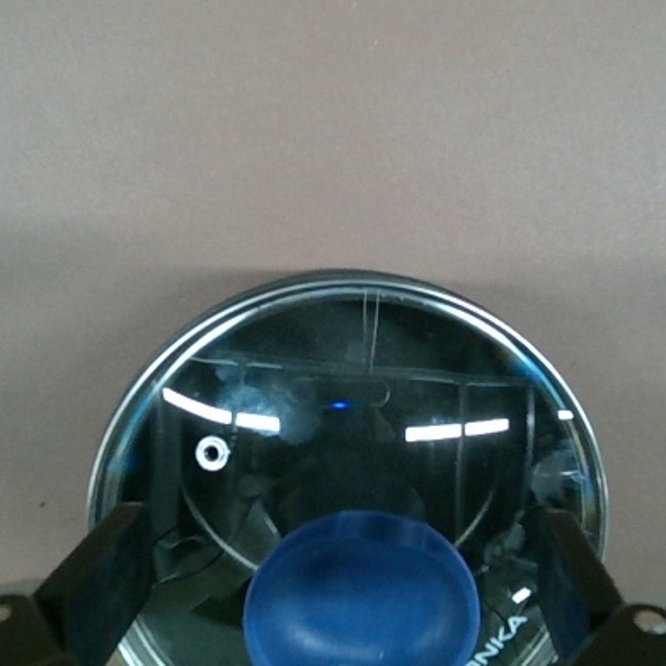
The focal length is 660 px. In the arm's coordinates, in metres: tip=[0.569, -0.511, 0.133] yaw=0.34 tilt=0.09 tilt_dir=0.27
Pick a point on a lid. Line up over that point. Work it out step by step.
Lid: pixel (331, 392)
Going straight down, the gripper lands at: (344, 538)
Gap right in the picture ≈ -0.003 m
Gap up in the picture ≈ 0.024 m
Picture right, in the arm's axes = (cos(yaw), sin(yaw)) = (cos(0.34), sin(0.34)) = (0.943, 0.333)
Picture up, in the arm's axes = (-sin(yaw), cos(yaw)) = (-0.333, 0.943)
Move = gap right * picture right + gap up * picture up = -0.003 * (0.943, 0.333) + 0.024 * (-0.333, 0.943) = (-0.011, 0.022) m
New position = tip + move = (0.569, -0.511) + (-0.011, 0.022) = (0.558, -0.489) m
Distance to move = sqrt((-0.011)^2 + 0.022^2) = 0.025 m
Lined up before moving (within 0.02 m)? 0.025 >= 0.02, so no
